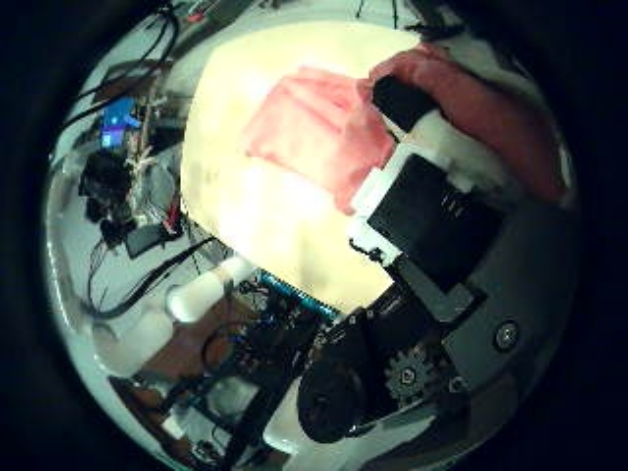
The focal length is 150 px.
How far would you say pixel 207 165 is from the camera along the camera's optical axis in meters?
0.410

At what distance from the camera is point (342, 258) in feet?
1.114

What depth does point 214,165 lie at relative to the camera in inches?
15.61

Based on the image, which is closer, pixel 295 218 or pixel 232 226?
pixel 295 218

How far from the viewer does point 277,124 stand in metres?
0.285

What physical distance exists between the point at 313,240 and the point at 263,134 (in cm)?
28.3

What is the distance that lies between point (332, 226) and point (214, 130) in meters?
0.465

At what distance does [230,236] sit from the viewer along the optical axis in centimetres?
46.9

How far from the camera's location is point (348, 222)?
307 mm

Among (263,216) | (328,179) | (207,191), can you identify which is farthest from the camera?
(207,191)

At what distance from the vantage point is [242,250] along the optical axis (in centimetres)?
46.7

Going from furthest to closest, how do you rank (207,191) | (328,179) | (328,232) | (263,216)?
(207,191)
(263,216)
(328,232)
(328,179)

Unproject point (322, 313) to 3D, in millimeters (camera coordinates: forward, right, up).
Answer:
(488, 48, -293)

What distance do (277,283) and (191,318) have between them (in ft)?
1.016

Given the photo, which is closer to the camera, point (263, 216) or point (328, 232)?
point (328, 232)

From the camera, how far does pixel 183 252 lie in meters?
0.405

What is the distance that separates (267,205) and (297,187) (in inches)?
3.83

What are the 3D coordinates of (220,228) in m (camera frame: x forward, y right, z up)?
(0.477, -0.316, 0.011)

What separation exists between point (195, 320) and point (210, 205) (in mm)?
376

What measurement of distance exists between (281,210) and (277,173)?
9.1cm

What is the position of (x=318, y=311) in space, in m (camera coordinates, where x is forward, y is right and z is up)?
(0.495, 0.034, -0.288)

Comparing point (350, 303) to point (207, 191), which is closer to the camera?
point (350, 303)

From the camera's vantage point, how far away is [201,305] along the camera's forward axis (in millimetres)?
313
